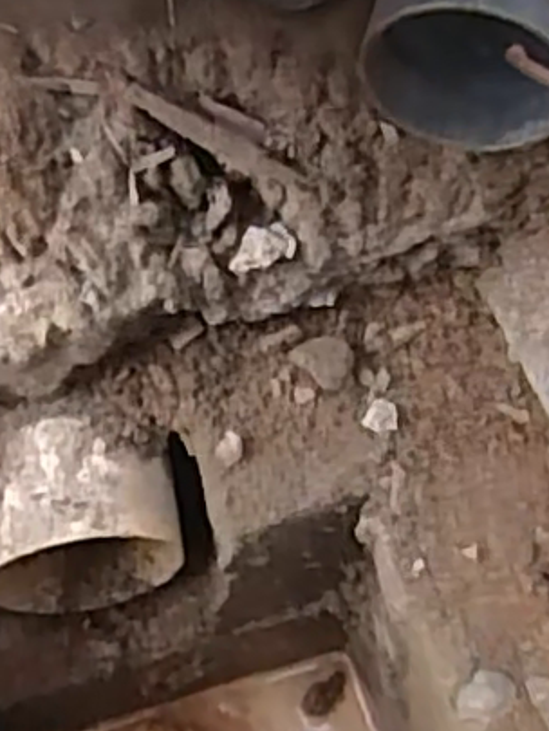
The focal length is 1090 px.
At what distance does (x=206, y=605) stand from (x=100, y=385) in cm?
16.9

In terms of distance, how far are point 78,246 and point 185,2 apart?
0.137 meters

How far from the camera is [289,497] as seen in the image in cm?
59.5

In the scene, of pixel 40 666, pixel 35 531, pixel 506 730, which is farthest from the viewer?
pixel 40 666

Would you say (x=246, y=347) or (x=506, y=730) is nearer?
(x=506, y=730)

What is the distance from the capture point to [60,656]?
2.272 ft

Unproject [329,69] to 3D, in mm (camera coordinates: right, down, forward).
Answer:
(28, -151, 543)

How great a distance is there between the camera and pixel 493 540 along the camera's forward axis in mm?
578

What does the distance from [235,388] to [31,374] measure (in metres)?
0.112

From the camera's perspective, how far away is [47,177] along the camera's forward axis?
21.33 inches

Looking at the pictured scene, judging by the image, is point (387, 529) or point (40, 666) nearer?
point (387, 529)

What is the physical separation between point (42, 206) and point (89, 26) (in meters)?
0.096

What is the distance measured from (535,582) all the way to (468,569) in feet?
0.110

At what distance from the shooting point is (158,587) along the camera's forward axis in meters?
0.676

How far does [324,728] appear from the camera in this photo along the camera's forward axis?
2.668ft

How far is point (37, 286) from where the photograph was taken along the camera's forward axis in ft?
1.816

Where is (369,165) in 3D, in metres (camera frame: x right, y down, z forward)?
(0.049, -0.103, 0.553)

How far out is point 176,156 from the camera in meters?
0.560

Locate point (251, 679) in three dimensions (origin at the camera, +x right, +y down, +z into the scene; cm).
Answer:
(-1.6, 22.1, 81.4)

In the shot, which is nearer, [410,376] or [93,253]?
[93,253]

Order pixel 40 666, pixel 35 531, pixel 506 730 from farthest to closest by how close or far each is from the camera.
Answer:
pixel 40 666, pixel 35 531, pixel 506 730

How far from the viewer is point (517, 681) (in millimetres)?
544

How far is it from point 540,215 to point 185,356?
0.208 meters
